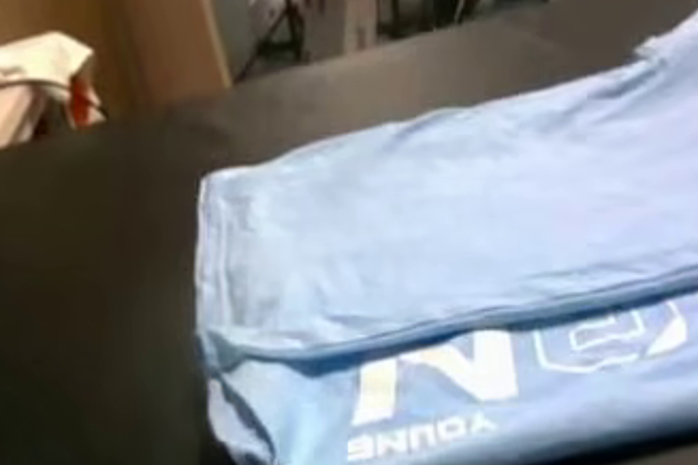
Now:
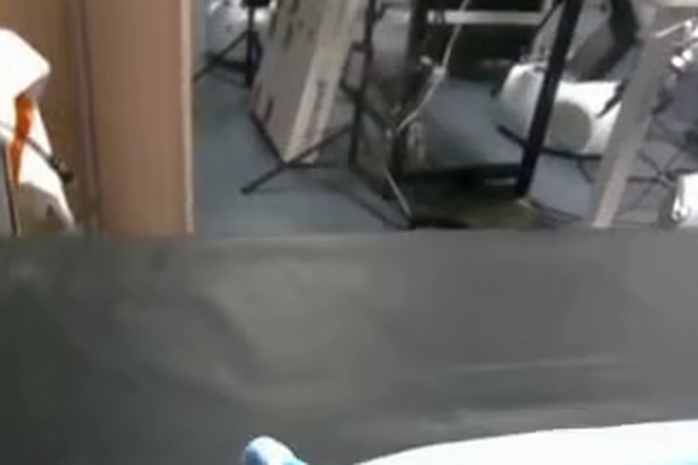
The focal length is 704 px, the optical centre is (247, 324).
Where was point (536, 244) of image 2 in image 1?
[459, 31]
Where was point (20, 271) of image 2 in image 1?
[73, 144]
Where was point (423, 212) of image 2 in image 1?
hidden
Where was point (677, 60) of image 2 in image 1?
out of view
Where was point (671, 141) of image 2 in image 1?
out of view
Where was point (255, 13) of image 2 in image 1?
out of view
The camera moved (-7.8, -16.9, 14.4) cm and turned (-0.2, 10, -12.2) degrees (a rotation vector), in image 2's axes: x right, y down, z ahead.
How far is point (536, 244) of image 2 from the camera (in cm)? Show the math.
In image 1: (459, 31)
Lens distortion: small
Corrected for the turn = (459, 31) rotated by (0.2, -10, 12.2) degrees = (386, 77)
Disparity in y = 77 - 244 = -167 px
Pixels from centre = 77 - 324 = -247 px
Depth = (focal length · move down - pixels from centre · move ahead) / disparity = (704 · (-16.9) - (-247) · 14.4) / (-167) = (-11897.6 - (-3556.8)) / (-167) = -8340.8 / (-167) = 49.9 cm
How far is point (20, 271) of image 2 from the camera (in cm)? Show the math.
In image 1: (73, 144)
Lens distortion: small
Corrected for the turn = (73, 144) rotated by (0.2, -10, 12.2) degrees = (-18, 83)
Disparity in y = 83 - 271 = -188 px
Pixels from centre = 83 - 324 = -241 px
Depth = (focal length · move down - pixels from centre · move ahead) / disparity = (704 · (-16.9) - (-241) · 14.4) / (-188) = (-11897.6 - (-3470.4)) / (-188) = -8427.2 / (-188) = 44.8 cm
